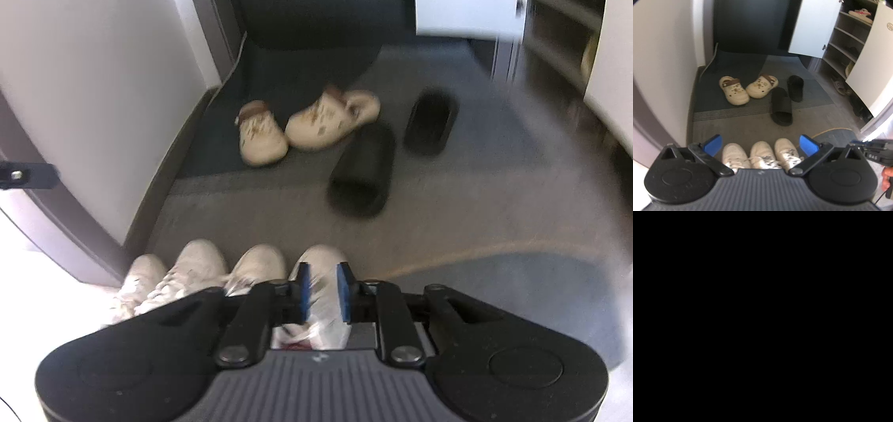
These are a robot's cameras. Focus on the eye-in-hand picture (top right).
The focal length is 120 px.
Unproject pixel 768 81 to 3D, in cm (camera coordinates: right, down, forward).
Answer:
(3.8, -16.8, 75.7)

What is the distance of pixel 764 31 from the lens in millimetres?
941

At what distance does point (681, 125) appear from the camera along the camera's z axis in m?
0.42

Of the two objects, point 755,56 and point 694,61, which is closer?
point 694,61

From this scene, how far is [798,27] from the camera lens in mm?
778

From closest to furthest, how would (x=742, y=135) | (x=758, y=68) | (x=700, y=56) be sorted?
(x=742, y=135) → (x=700, y=56) → (x=758, y=68)

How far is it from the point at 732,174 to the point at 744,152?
447 mm

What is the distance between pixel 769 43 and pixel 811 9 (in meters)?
0.53

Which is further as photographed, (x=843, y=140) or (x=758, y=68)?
(x=758, y=68)

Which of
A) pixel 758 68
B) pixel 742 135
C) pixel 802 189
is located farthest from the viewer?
pixel 758 68

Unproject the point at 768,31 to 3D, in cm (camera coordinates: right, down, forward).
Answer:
(5.1, -69.3, 94.9)

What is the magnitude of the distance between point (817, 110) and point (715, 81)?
2.378 ft

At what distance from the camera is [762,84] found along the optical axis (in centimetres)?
74.2

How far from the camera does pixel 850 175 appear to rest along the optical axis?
4.8 centimetres

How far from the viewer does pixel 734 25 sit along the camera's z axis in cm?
83.0

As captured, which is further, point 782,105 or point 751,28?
point 751,28

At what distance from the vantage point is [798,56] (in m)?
1.24

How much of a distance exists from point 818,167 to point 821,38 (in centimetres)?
116.1

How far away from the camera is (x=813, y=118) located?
71.8 cm

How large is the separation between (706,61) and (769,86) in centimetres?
52.0

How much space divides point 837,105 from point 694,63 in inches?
44.02

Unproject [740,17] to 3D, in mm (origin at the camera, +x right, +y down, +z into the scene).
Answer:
(-180, -750, 785)

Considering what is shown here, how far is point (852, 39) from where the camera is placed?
32.74 inches
